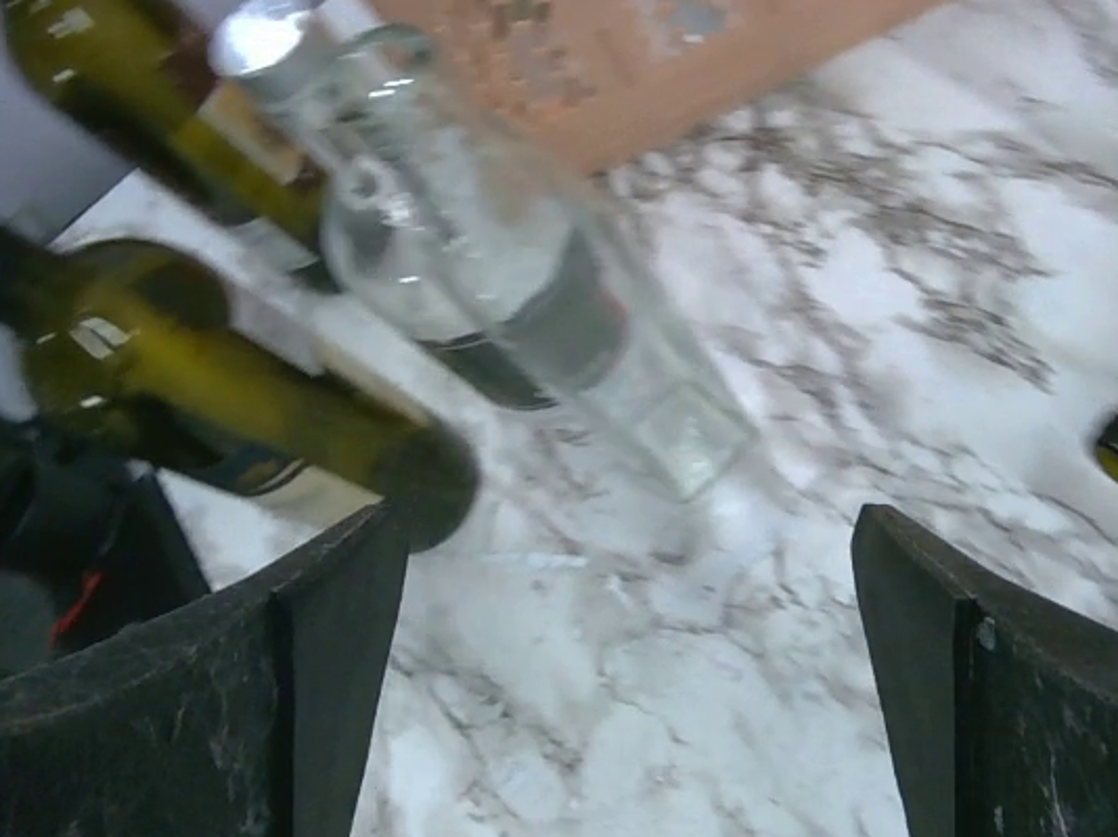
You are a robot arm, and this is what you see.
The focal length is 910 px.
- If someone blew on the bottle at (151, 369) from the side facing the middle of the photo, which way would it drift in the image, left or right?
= left
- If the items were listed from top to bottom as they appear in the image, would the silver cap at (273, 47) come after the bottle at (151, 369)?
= no
